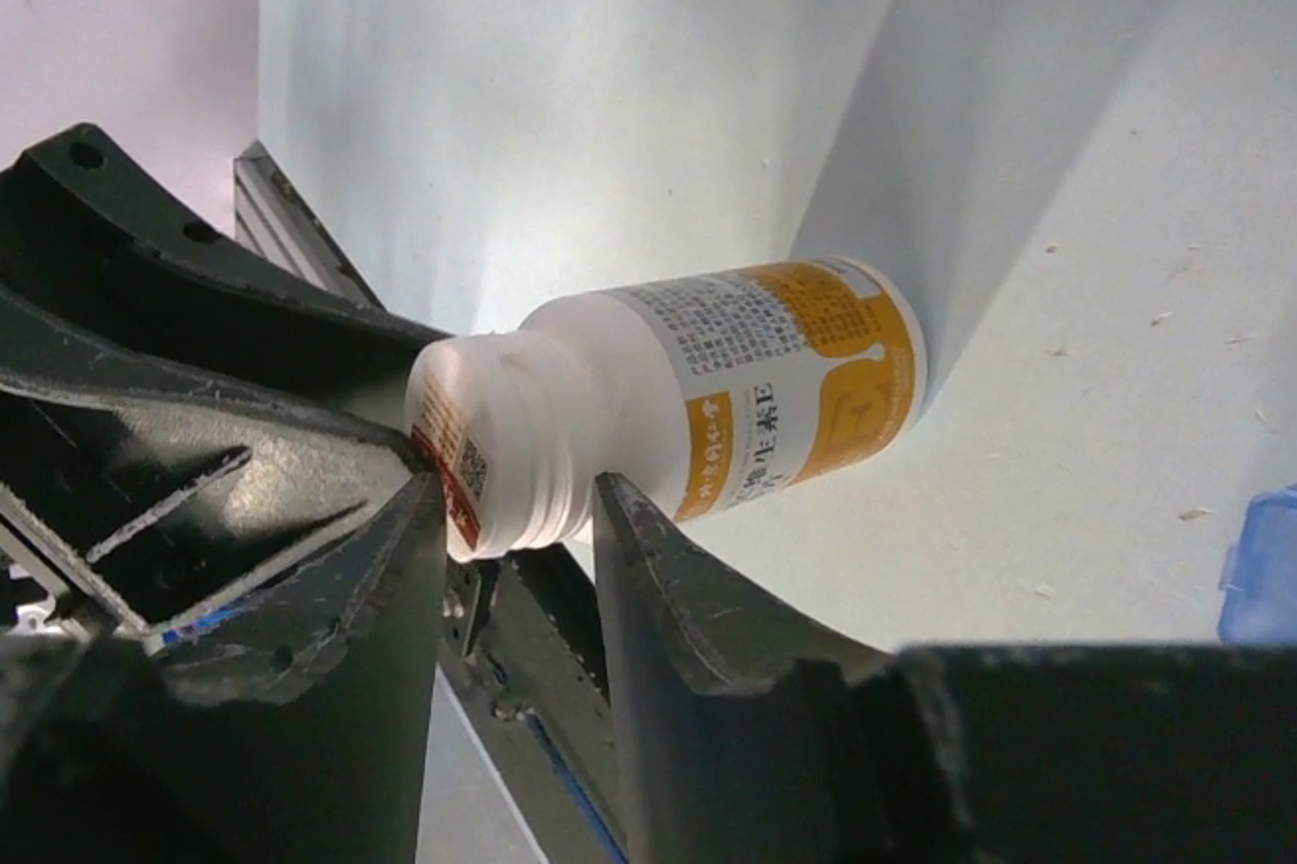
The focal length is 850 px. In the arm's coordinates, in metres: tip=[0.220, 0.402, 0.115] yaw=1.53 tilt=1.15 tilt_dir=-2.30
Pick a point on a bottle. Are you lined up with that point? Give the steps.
Bottle: at (716, 384)
Spot straight below the gripper: (887, 410)
Gap right in the image ≈ 0.008 m (measured in the arm's xy plane; from this camera angle, the point appears left of the landing spot)
Gap up in the image ≈ 0.016 m
Image right, in the arm's axes = (cos(yaw), sin(yaw)) = (cos(1.53), sin(1.53)) = (0.041, 0.999)
Image up, in the arm's axes = (-sin(yaw), cos(yaw)) = (-0.999, 0.041)
Move = gap right × image right + gap up × image up = 0.008 × (0.041, 0.999) + 0.016 × (-0.999, 0.041) = (-0.016, 0.009) m
New position = tip + move = (0.220, 0.402) + (-0.016, 0.009) = (0.204, 0.411) m
Distance to move = √((-0.016)² + 0.009²) = 0.018 m
Lined up (within 0.02 m)? 0.018 < 0.02, so yes
